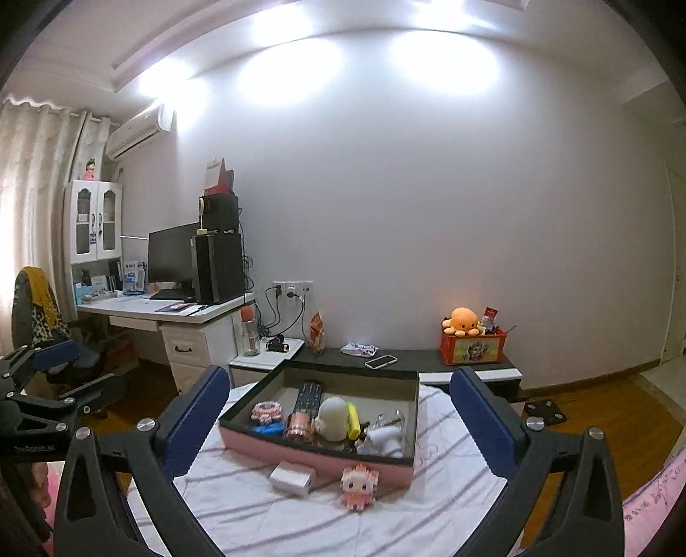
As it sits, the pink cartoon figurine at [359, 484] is 36 millimetres tall.
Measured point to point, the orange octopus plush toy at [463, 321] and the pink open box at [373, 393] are 861 millimetres apart.
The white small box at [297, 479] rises 18 millimetres from the table.
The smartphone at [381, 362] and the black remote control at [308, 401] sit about 911 millimetres from each other.
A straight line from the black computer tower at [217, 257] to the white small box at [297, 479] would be 1172 millimetres long.
